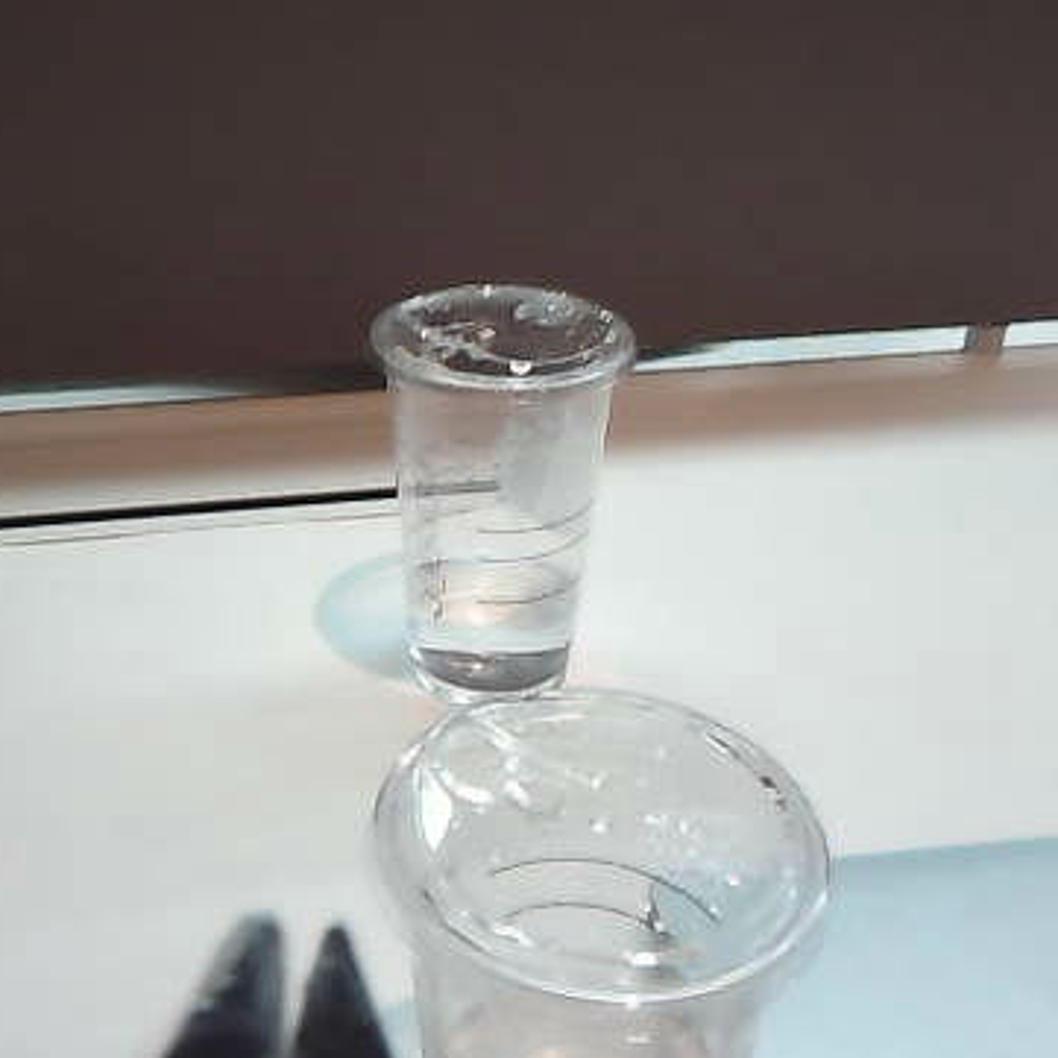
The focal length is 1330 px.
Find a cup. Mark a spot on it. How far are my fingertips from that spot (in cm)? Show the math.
Where the fingertips would meet: pixel (296, 976), depth ≈ 9.5 cm
Cup: pixel (608, 871), depth ≈ 27.1 cm
Forward = object depth − fingertip depth = 27.1 − 9.5 = 17.6 cm
Right of the fingertips ≈ 4.6 cm
Down from the fingertips ≈ 4.9 cm
Total distance = √(forward² + right² + down²) = √(17.6² + 4.6² + 4.9²) = 18.8 cm
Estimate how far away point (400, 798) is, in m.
0.281
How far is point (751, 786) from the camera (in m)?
0.287
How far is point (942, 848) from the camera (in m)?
0.424
